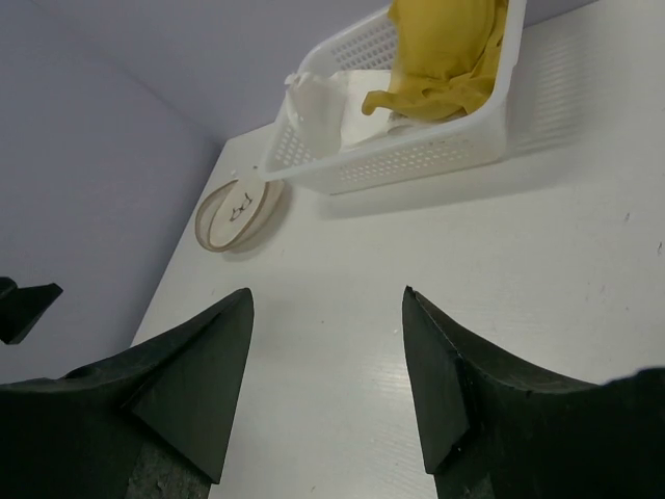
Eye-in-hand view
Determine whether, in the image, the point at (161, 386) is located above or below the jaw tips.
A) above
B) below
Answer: B)
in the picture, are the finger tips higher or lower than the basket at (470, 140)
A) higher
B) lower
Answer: B)
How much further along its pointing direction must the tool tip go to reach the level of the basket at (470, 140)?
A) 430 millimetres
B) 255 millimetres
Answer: B)
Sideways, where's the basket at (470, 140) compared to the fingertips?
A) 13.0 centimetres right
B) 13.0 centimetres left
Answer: A)
